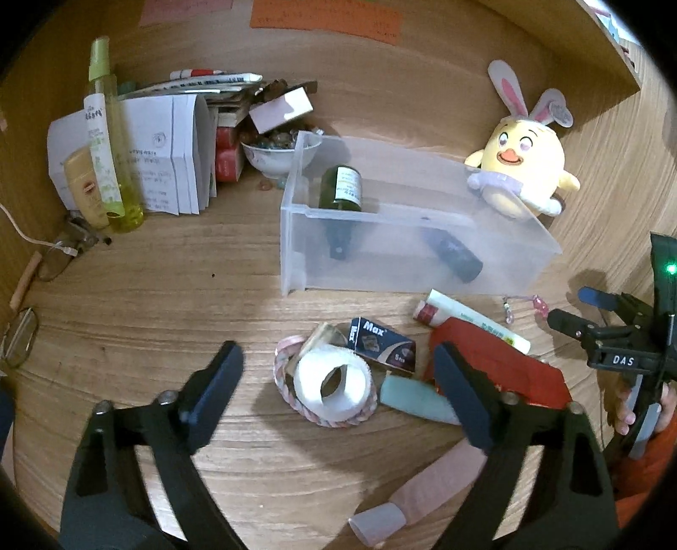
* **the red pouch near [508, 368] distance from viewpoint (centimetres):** 13.8
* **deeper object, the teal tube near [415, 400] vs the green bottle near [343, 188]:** green bottle
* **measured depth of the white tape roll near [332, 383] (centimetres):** 14.7
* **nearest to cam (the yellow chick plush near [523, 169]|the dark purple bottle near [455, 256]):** dark purple bottle
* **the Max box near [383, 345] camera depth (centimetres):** 16.0
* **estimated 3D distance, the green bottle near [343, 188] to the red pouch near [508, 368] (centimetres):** 19.7
